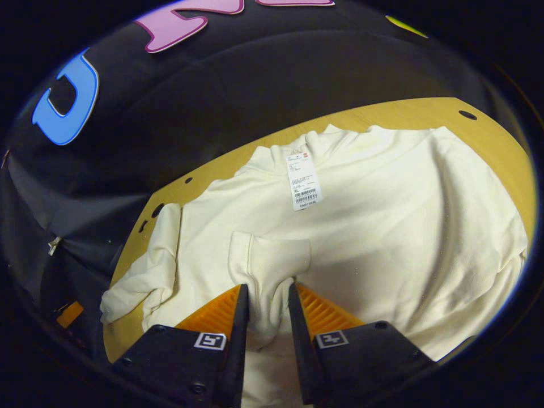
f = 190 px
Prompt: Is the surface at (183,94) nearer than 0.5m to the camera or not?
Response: yes

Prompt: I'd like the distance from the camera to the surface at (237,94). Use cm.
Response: 29.2cm

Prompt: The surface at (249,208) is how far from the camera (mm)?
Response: 264mm

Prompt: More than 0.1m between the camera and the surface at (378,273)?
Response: yes

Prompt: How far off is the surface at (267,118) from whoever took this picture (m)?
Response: 0.362m

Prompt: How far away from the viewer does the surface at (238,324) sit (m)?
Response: 0.081m

